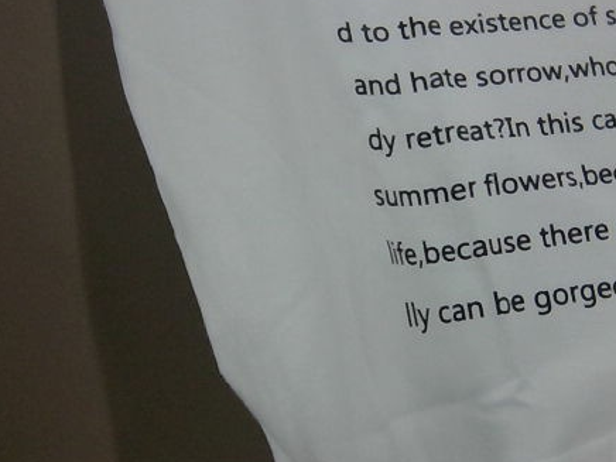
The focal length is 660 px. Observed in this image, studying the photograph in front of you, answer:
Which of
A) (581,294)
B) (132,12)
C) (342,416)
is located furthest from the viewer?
(581,294)

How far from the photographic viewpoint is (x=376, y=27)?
0.852ft

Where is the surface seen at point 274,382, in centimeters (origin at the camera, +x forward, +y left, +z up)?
(20.5, 1.0, -4.7)

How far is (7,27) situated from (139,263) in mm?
102

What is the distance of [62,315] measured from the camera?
23.0cm

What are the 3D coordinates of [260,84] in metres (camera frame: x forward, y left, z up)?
(0.237, 0.017, 0.053)

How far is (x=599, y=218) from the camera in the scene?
26.0 cm

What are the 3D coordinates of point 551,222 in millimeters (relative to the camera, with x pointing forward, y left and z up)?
(257, -95, 3)

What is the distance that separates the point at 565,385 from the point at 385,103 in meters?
0.125

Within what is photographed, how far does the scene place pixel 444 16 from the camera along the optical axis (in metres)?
0.266

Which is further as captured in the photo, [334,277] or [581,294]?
[581,294]

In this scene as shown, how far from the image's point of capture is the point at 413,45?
0.261 metres

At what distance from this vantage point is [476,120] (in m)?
0.259

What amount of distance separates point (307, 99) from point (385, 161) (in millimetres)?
38

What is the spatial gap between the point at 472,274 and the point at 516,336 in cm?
2.8

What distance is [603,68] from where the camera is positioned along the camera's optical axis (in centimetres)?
27.4

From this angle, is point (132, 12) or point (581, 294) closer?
point (132, 12)

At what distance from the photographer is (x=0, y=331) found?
0.741 feet

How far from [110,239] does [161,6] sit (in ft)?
0.279

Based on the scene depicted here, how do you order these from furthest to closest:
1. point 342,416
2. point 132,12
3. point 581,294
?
point 581,294
point 132,12
point 342,416

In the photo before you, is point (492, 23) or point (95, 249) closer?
point (95, 249)

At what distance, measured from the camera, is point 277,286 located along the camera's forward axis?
0.215m

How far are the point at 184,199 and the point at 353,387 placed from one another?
0.275ft
